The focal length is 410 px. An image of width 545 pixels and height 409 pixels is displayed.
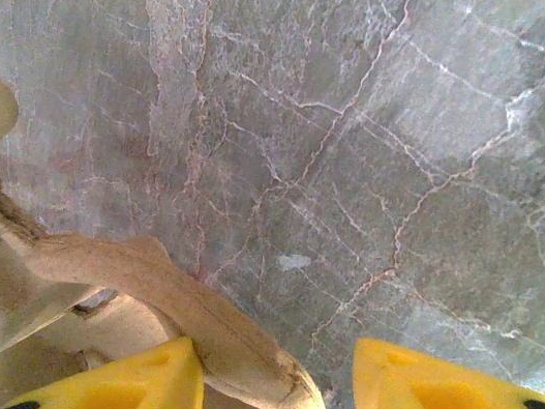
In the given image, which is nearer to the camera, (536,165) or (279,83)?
(536,165)

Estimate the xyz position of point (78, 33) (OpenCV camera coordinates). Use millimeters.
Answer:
(-77, -67, 160)

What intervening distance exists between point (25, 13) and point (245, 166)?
0.134m

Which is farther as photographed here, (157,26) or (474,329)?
(157,26)

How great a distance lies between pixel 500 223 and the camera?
0.289 ft

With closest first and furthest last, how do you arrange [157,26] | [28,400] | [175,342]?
[28,400]
[175,342]
[157,26]

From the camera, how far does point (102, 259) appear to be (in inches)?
3.35

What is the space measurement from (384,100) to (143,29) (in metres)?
0.089

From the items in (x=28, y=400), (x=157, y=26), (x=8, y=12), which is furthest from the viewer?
(x=8, y=12)

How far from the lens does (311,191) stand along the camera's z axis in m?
0.115

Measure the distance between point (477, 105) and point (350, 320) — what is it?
2.69 inches

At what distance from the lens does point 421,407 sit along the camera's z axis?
0.062m

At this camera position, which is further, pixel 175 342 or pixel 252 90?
pixel 252 90

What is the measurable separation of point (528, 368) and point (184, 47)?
0.130 metres

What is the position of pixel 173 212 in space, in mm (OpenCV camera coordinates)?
(-38, 3, 154)

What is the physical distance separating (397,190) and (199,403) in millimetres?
67

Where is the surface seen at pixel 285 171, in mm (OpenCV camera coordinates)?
(4, -10, 118)

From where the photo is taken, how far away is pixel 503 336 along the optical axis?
9.4cm

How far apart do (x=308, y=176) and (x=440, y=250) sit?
0.040 metres

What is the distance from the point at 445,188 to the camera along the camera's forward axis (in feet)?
0.305

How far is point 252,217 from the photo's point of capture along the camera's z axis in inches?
5.14

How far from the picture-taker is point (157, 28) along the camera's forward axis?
0.133 m

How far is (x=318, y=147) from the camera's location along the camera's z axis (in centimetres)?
11.0
